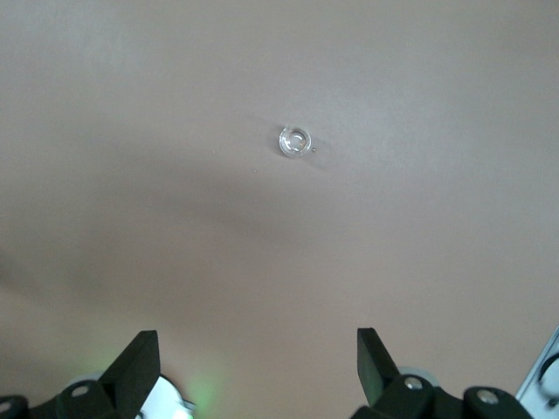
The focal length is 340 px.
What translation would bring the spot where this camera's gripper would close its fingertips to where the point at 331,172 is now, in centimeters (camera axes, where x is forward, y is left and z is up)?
(44.3, -10.0, 12.9)

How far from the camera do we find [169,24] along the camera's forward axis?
572mm

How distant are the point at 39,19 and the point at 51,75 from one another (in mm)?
91

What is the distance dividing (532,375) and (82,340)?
2.995 feet

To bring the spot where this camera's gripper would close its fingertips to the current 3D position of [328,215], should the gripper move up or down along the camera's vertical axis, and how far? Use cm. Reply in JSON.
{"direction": "up", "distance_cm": 5.2}

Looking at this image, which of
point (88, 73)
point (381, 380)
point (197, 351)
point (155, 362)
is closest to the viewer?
point (381, 380)

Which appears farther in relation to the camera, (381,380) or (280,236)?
(280,236)

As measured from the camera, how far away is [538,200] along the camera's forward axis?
0.60 m

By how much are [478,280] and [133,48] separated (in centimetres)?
75.3

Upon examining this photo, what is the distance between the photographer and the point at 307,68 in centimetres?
57.4

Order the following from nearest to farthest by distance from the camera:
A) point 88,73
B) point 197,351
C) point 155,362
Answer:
point 155,362 → point 88,73 → point 197,351

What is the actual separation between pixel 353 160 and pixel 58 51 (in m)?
0.56

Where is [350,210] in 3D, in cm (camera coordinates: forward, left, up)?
(61.8, -12.6, 0.0)

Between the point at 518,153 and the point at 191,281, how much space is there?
63.9cm

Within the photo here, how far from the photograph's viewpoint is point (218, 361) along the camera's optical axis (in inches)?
27.31

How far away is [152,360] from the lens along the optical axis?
5.65 inches

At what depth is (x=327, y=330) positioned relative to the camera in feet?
2.19

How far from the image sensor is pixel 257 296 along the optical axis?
661 millimetres

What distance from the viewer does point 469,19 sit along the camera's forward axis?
0.55 m

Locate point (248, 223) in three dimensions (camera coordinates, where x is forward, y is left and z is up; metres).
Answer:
(0.633, 0.061, -0.023)

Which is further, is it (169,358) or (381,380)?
(169,358)

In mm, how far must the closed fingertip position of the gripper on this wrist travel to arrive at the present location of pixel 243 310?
527

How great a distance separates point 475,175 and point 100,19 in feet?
2.32

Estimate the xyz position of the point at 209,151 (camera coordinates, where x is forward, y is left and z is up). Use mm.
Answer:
(611, 131, 108)

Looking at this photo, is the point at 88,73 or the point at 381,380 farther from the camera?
the point at 88,73

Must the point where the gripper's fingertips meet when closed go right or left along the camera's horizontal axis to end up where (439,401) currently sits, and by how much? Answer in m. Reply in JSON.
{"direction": "right", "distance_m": 0.058}

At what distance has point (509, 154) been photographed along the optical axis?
0.58m
